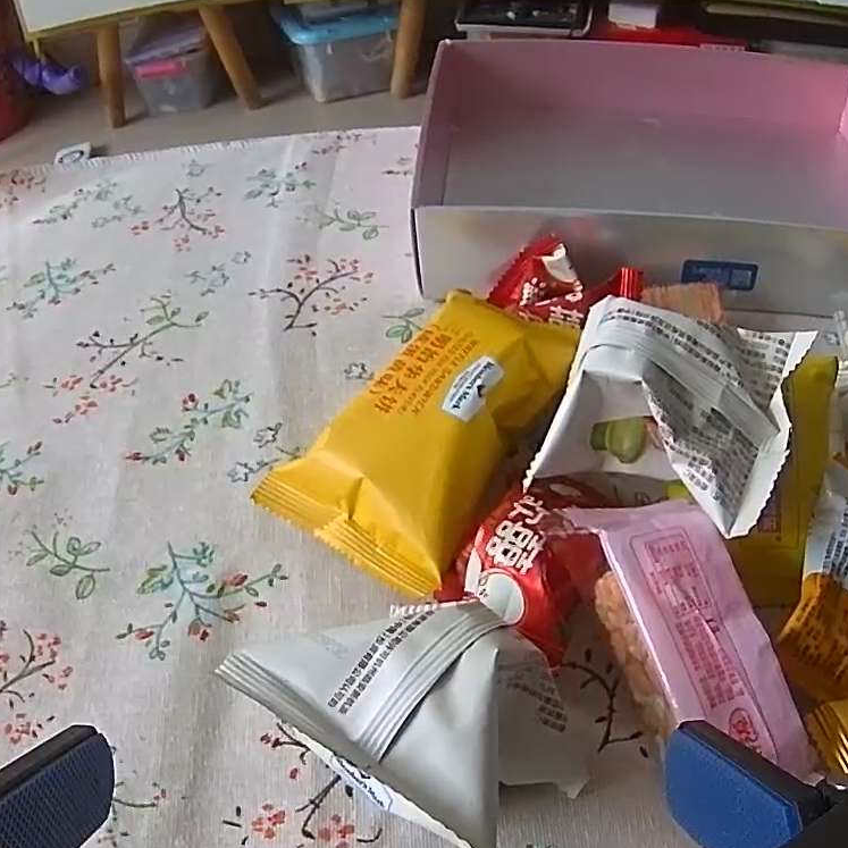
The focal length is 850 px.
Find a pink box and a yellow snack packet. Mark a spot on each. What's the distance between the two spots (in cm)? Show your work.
Pink box: pixel (777, 181), depth ≈ 39.5 cm
Yellow snack packet: pixel (392, 484), depth ≈ 25.7 cm
Offset in the image plane ≈ 26.9 cm
Depth offset = 39.5 - 25.7 = 13.8 cm
Distance = √(offset in the image plane² + depth offset²) = √(26.9² + 13.8²) = 30.2 cm
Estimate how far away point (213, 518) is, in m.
0.294
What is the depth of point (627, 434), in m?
0.246
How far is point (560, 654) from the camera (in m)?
0.234
